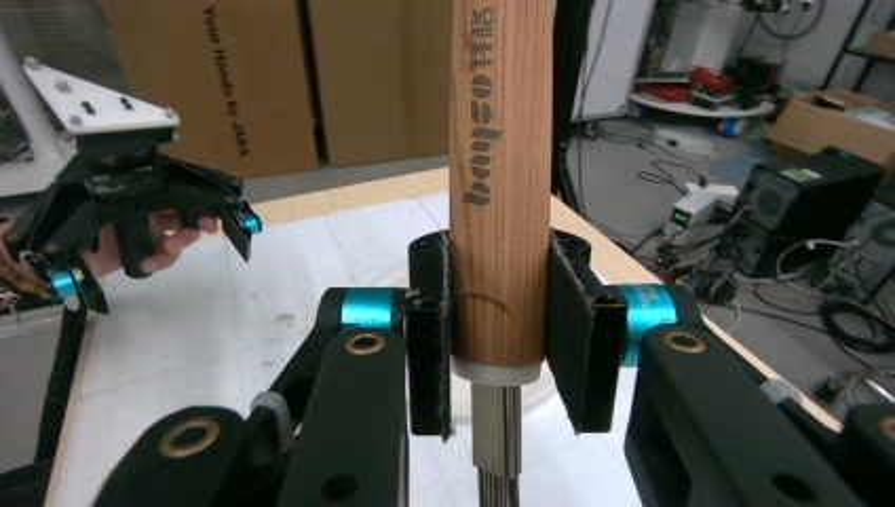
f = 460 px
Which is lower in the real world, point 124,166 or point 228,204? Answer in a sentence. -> The one that's lower is point 228,204.
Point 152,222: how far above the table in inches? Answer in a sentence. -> Point 152,222 is 5 inches above the table.
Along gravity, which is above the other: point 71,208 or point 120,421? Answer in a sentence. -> The one that's higher is point 71,208.
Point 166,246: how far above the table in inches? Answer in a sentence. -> Relative to the table, the height of point 166,246 is 4 inches.
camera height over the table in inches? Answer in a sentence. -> The camera is 12 inches above the table.
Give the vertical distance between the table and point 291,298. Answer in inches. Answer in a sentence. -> Measured up from the table, point 291,298 is at 0 inches.
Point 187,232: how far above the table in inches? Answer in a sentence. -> Relative to the table, the height of point 187,232 is 4 inches.
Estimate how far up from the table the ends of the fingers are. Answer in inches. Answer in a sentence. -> The fingertips are 10 inches off the table.
